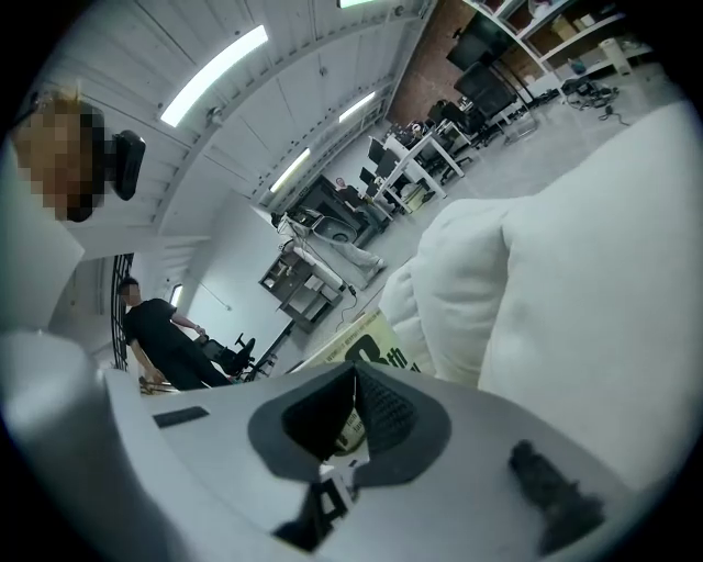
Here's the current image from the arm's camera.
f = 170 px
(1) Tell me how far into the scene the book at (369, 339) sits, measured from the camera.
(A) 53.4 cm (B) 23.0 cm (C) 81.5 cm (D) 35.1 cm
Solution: B
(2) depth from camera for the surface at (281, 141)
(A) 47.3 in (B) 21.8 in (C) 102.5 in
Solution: C
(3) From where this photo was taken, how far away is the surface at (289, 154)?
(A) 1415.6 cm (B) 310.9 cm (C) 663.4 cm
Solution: B
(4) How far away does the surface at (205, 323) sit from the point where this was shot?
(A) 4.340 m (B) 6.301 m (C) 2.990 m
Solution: C
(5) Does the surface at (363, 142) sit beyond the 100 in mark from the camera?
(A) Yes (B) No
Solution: A
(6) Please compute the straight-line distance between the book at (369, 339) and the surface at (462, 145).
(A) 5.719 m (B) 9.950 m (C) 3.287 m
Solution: A
